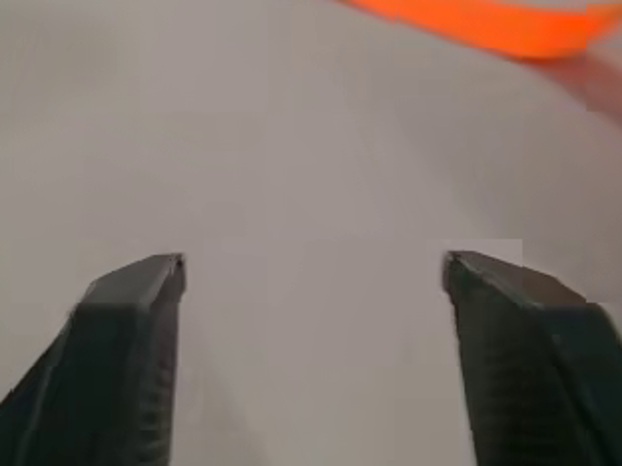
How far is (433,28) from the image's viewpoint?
234 millimetres

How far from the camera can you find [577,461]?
0.214 ft

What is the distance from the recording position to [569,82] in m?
0.231

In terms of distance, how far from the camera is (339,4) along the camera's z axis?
23.8 centimetres

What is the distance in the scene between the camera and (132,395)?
0.220 feet

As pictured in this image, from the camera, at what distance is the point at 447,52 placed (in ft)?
0.757

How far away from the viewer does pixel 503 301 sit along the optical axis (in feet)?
0.266

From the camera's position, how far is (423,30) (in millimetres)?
235

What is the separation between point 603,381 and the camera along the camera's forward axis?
0.222 ft
